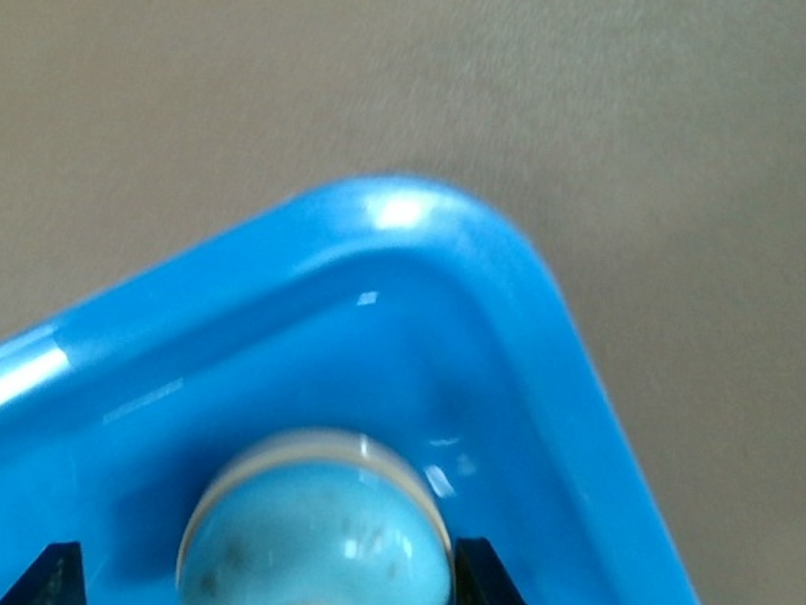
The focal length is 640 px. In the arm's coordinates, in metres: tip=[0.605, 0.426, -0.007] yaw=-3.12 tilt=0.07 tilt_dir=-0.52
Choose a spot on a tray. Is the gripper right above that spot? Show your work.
Tray: pixel (378, 306)
Going straight down, the gripper lands at: (269, 551)
Gap right in the picture ≈ 0.027 m
Gap up in the picture ≈ 0.064 m
Picture right, in the arm's axes = (cos(yaw), sin(yaw)) = (cos(-3.12), sin(-3.12)) = (-1.000, -0.022)
Picture up, in the arm's axes = (-sin(yaw), cos(yaw)) = (0.022, -1.000)
Move = gap right · picture right + gap up · picture up = 0.027 · (-1.000, -0.022) + 0.064 · (0.022, -1.000) = (-0.026, -0.065) m
Goal = tip + move = (0.605, 0.426) + (-0.026, -0.065) = (0.579, 0.361) m
Length of the move = √((-0.026)² + (-0.065)²) = 0.070 m
Lined up (within 0.02 m)? 0.070 ≥ 0.02, so no
